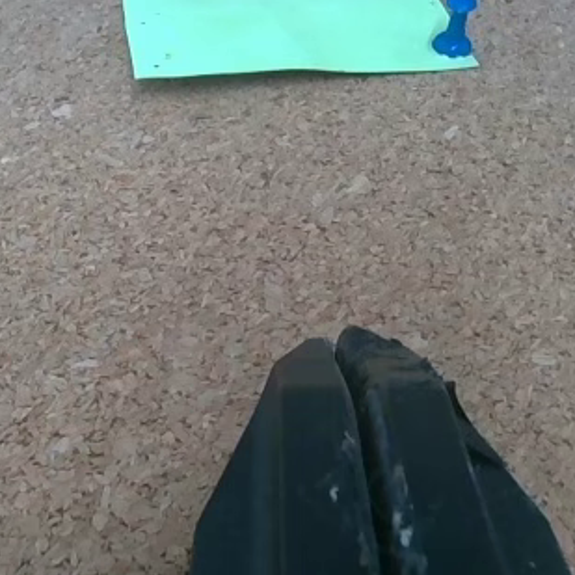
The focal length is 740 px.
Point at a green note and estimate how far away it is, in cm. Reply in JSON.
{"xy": [291, 19], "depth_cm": 16.8}
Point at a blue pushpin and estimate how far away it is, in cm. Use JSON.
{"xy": [458, 23], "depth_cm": 15.7}
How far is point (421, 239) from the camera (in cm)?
12.5
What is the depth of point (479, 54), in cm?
16.2
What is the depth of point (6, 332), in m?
0.110
